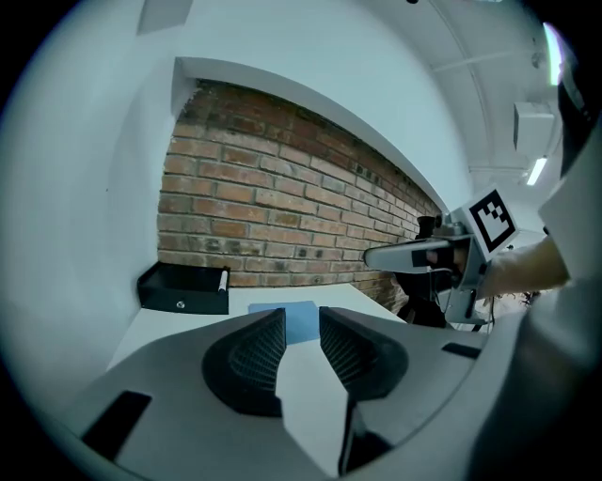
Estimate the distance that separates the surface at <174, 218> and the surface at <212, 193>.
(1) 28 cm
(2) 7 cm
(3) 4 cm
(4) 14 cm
(4)
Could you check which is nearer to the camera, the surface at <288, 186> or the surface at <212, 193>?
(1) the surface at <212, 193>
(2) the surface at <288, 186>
(1)
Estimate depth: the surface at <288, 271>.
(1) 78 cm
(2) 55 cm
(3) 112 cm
(2)
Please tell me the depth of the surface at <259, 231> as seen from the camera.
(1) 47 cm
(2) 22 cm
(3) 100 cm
(1)
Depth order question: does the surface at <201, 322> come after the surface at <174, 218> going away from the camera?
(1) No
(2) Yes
(1)
